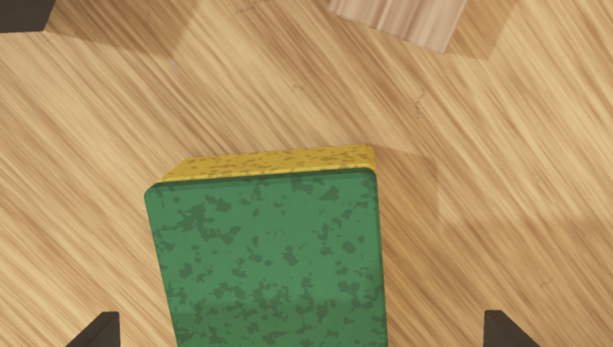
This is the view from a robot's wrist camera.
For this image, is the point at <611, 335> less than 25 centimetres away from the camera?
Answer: yes
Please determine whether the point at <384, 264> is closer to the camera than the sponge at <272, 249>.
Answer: no
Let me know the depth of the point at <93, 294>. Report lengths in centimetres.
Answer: 16.2 centimetres
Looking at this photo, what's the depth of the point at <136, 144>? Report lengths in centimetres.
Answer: 14.3 centimetres
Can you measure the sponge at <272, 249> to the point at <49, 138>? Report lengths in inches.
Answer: 3.2 inches
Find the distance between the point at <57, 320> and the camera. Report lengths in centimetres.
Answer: 16.7 centimetres
